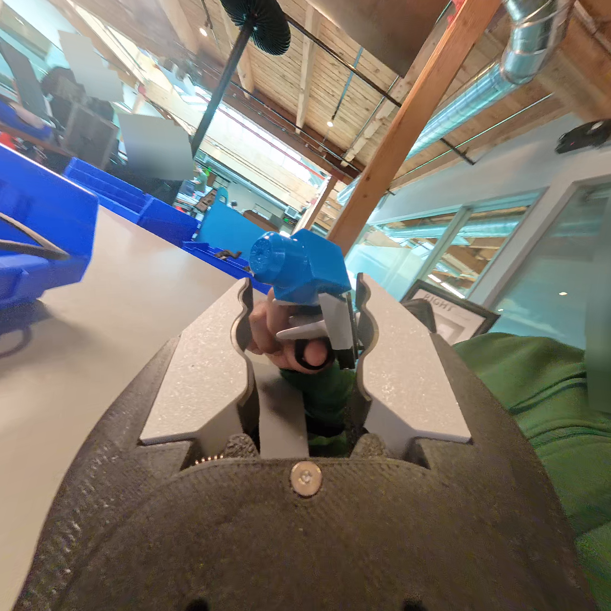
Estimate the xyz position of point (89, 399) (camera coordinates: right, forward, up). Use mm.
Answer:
(-141, 167, -62)

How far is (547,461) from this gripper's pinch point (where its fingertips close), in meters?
0.225

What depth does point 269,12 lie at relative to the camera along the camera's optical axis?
1192 millimetres

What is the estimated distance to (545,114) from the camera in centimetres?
231.9

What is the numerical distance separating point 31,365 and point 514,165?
347.1 cm

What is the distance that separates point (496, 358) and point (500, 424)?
0.366 metres

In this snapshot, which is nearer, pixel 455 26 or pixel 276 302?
pixel 276 302

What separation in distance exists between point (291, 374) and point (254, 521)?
11.80 inches

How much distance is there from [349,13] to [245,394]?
2.561 metres

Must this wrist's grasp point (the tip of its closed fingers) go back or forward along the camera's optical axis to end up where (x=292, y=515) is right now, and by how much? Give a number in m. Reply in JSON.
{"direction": "back", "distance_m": 0.107}

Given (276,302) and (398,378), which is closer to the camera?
(398,378)

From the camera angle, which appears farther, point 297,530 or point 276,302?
point 276,302

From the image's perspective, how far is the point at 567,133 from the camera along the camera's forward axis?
74.24 inches

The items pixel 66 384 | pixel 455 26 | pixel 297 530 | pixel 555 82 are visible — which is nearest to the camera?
pixel 297 530

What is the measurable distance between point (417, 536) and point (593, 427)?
27.2 cm

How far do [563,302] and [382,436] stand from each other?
2221mm

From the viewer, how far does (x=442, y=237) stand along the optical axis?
3009 millimetres

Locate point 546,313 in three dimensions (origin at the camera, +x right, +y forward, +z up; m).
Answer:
(1.564, 1.666, -0.051)

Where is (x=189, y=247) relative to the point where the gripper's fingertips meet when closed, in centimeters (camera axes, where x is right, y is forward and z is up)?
(-33.3, 58.2, 15.2)

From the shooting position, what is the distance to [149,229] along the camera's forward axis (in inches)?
26.19

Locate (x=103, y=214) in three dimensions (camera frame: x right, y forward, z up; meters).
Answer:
(-0.434, 0.550, 0.195)

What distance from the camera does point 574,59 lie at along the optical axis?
159.9 cm

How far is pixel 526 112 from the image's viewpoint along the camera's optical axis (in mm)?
2589

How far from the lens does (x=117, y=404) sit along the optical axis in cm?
6.8

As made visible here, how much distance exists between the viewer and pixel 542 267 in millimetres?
1831

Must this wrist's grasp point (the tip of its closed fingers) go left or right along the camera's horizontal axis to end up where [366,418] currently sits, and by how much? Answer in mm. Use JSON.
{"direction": "right", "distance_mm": 17}

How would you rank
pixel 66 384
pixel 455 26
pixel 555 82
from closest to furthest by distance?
pixel 66 384 → pixel 455 26 → pixel 555 82
